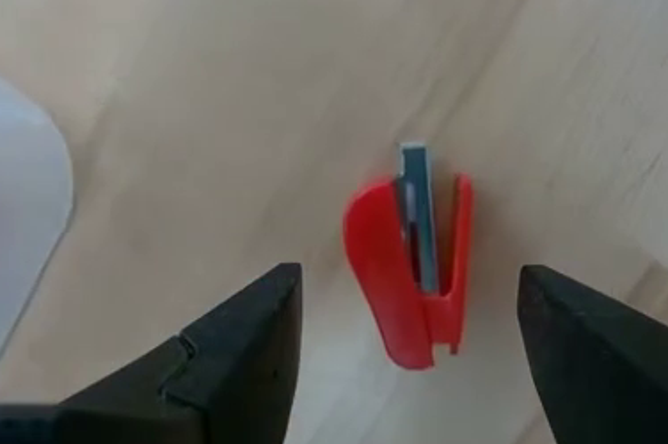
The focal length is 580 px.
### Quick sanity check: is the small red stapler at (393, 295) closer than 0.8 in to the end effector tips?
yep

